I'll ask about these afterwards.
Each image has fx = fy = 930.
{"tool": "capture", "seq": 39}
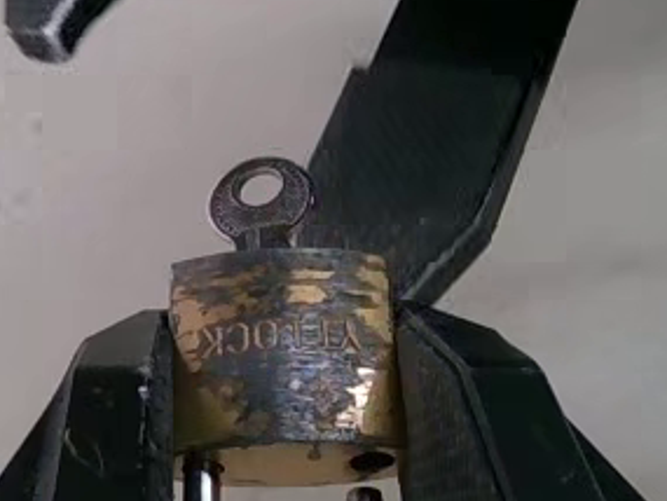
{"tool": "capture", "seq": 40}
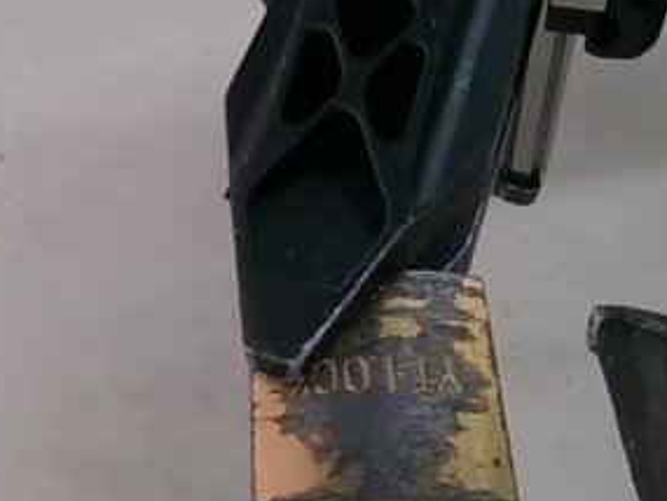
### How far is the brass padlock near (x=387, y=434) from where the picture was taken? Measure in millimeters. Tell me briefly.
Roughly 93 mm from the viewpoint.

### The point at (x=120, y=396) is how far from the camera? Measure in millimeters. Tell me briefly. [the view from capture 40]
Approximately 220 mm.

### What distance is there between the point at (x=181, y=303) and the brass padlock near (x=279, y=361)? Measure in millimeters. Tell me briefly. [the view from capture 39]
I get 13 mm.

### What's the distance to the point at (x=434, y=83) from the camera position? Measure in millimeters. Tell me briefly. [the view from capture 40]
100 mm from the camera.

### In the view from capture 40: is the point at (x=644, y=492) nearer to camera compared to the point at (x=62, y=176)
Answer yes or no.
Yes.

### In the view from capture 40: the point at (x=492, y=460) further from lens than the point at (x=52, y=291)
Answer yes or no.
No.

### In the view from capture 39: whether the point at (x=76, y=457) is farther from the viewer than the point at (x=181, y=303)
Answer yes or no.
No.

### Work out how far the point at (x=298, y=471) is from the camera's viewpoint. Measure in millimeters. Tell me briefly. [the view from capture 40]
The point at (x=298, y=471) sits about 92 mm away.

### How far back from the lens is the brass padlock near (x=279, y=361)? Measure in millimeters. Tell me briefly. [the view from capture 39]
The brass padlock near (x=279, y=361) sits about 93 mm away.

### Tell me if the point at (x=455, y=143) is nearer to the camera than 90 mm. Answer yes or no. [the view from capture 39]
No.

